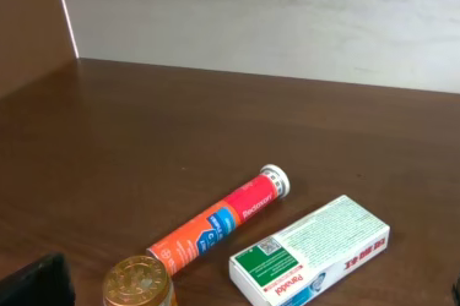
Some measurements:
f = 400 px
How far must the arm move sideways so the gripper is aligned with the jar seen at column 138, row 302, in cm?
left: 7.5 cm
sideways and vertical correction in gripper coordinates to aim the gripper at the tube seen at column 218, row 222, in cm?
left: 4.0 cm, down: 13.5 cm
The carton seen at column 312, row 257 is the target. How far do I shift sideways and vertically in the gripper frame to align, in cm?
right: 3.2 cm, down: 13.4 cm
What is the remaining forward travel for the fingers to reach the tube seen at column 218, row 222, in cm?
about 18.6 cm
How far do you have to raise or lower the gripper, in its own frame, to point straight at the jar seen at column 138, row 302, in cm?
down: 11.8 cm
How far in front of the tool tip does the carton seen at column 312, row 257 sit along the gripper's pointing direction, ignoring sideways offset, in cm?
about 14.5 cm
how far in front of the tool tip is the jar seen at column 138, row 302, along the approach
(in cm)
about 9.1 cm
